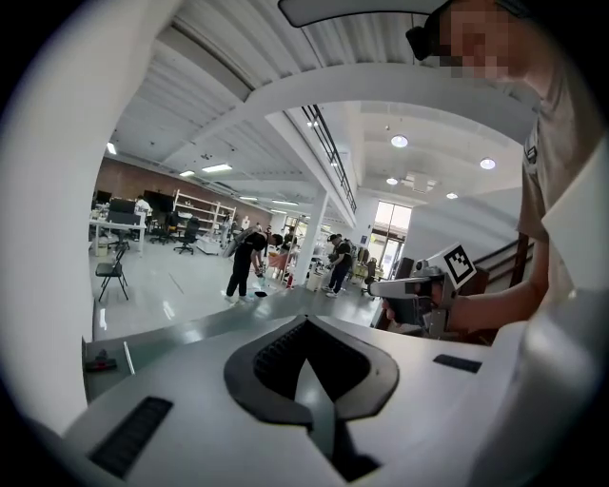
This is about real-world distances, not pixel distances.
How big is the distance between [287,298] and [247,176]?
11.897 ft

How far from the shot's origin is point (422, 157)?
4.38 meters

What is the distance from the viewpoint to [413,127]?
3.28m

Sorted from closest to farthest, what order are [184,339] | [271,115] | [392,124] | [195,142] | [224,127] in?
[184,339]
[271,115]
[224,127]
[195,142]
[392,124]

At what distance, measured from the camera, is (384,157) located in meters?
5.45

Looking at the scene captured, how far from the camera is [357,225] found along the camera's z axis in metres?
7.97

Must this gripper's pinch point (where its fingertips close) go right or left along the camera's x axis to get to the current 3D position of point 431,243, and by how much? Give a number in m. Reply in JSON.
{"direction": "right", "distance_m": 1.761}

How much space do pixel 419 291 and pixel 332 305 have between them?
2.92 metres

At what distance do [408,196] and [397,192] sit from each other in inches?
25.55

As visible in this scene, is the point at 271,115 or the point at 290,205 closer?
the point at 271,115

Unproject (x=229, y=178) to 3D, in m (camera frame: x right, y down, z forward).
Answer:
(-2.432, -2.212, 4.171)

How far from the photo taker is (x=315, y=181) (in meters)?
2.92

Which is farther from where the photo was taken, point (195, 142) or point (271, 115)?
point (195, 142)

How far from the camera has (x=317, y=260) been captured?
471.3 cm

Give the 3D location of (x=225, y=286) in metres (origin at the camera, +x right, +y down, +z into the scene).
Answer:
(-1.719, 0.903, 2.892)

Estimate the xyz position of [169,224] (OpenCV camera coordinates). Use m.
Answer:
(-4.825, -0.787, 4.056)

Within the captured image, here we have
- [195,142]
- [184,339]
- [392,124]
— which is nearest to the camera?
[184,339]

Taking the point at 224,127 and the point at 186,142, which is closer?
the point at 224,127

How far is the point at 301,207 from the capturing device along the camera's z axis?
5.17 m

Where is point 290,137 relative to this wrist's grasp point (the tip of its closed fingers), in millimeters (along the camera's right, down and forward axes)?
(-197, -1569, 1625)

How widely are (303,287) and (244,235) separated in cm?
192.7

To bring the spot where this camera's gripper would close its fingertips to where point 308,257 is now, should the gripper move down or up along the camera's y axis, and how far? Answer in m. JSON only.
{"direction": "down", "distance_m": 0.230}

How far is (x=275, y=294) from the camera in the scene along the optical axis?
2642 millimetres

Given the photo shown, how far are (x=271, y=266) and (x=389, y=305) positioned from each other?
4510mm

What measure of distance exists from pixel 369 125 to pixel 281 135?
458.7cm

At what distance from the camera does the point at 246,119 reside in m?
1.33

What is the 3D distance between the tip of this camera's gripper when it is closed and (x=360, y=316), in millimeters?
3111
